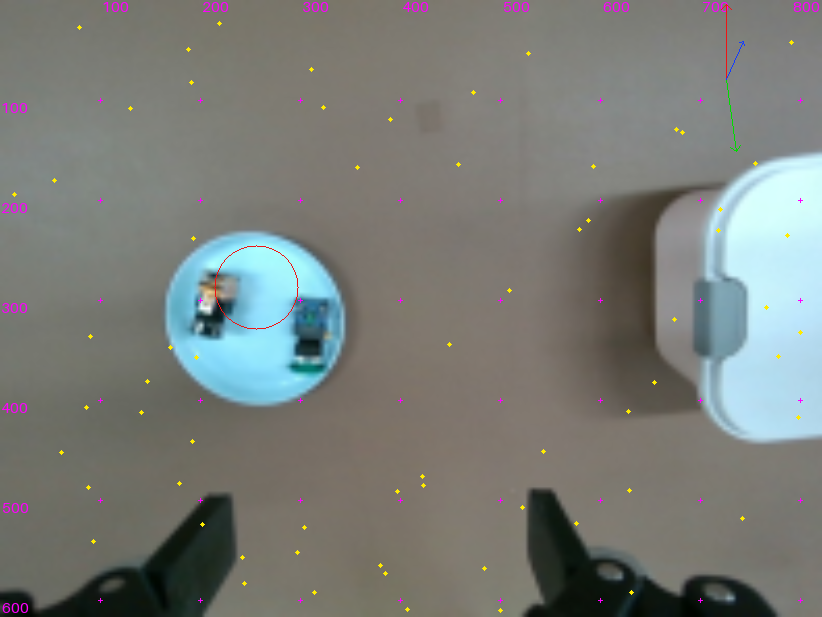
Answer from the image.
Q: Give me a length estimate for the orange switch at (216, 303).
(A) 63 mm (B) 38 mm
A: (A)
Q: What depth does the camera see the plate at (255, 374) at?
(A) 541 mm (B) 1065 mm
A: (A)
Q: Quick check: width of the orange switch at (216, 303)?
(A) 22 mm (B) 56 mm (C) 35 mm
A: (C)
